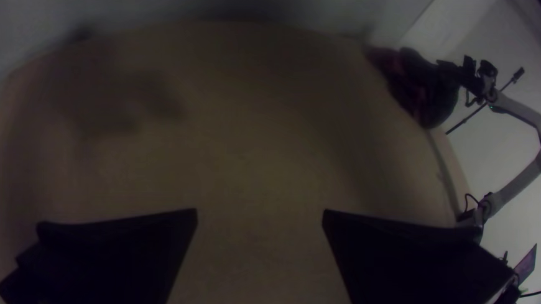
> I'd like the distance from the camera to the surface at (394, 56).
51.6 cm
> Using depth, how far is the surface at (394, 56) from the surface at (375, 197)?
45.6 cm
> the surface at (283, 16) vs the surface at (375, 197), which is further away
the surface at (283, 16)
> Is the surface at (139, 56) nearer than 50 cm to the camera or not?
yes
> What's the distance from my viewpoint to the surface at (258, 78)?
33.9 cm
